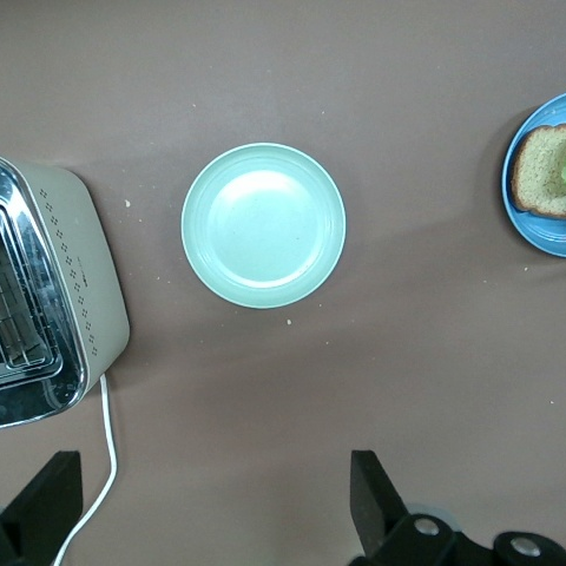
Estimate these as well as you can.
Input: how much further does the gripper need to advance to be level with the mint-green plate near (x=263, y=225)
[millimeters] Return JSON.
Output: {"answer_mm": 412}
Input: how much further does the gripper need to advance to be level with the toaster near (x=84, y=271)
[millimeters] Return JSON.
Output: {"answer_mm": 307}
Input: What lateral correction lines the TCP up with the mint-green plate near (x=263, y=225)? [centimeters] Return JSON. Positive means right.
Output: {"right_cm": 3.0}
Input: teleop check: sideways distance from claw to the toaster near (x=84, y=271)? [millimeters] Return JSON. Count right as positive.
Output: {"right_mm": -156}
